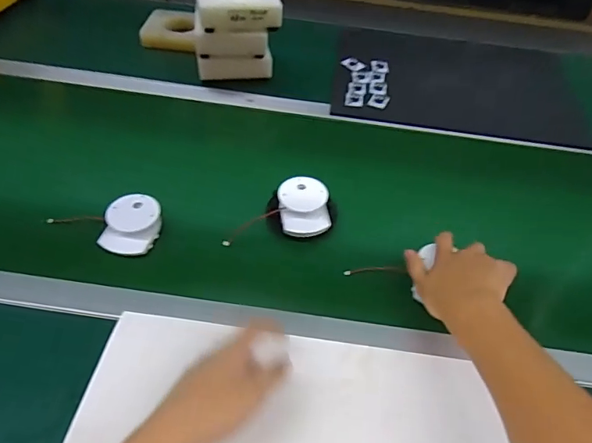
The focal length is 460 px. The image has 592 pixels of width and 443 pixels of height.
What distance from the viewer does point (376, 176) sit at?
3.331 ft

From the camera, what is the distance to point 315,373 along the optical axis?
19.39 inches

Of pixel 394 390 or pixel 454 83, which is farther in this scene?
pixel 454 83

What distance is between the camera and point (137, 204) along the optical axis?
23.72 inches

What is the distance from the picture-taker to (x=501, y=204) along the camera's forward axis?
0.950m

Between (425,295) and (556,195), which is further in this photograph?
(556,195)

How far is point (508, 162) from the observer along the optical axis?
93.0 cm

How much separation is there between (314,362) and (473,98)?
2.216 feet

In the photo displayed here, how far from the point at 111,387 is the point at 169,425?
16.6 centimetres

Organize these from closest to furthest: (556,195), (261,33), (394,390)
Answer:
(394,390), (261,33), (556,195)

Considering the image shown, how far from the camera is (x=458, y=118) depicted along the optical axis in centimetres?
93.0

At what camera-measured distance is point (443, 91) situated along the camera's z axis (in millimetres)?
934

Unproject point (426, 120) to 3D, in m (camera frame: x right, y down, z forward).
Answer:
(0.273, -0.209, 0.947)

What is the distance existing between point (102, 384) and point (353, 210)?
0.677 meters

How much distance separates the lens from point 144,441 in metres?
0.334

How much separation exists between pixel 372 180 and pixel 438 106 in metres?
0.206

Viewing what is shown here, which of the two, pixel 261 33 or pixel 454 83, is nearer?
pixel 261 33

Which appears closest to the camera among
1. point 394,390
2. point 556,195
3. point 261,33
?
point 394,390

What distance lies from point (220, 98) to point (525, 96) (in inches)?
23.21

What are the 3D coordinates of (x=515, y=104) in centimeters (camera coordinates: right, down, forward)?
(43.1, -22.9, 88.8)

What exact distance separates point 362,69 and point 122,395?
730mm

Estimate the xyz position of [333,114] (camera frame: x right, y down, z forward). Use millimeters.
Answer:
(67, -193, 827)

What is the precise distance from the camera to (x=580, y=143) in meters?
0.816
